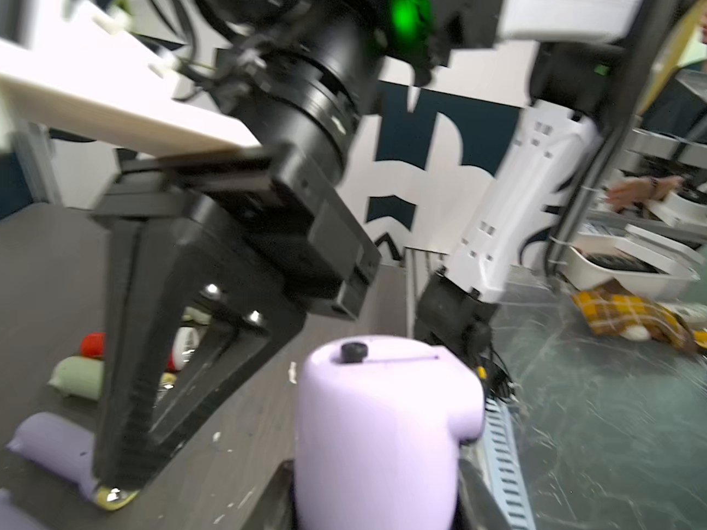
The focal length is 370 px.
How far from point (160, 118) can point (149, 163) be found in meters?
0.039

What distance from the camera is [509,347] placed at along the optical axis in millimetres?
570

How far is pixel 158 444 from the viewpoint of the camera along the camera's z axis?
0.127 meters

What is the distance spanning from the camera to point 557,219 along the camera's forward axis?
721mm

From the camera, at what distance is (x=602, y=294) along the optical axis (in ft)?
2.147

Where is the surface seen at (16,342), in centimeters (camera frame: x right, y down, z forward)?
(-40.9, 8.9, 46.2)

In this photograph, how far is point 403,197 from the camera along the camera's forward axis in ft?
2.375

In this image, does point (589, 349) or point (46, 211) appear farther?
point (46, 211)

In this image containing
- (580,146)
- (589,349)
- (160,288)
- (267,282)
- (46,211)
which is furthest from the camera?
(46,211)

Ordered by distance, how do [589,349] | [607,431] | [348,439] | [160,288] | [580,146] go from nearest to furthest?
1. [348,439]
2. [160,288]
3. [580,146]
4. [607,431]
5. [589,349]

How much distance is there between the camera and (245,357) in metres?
0.145

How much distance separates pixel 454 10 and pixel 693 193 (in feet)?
4.277

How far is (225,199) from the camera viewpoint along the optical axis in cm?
12.5

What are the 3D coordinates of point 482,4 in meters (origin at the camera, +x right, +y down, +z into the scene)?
(0.069, -0.129, 0.195)

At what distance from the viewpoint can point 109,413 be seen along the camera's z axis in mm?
116

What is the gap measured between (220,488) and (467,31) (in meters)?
0.402

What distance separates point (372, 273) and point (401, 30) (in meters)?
0.109

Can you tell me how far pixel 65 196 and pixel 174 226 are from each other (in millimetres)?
876

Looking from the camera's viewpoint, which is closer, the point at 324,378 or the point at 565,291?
the point at 324,378

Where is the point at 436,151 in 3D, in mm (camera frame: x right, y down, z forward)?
(155, -195, 673)

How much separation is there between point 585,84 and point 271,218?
0.346 meters

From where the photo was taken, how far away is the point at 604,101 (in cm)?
33.3
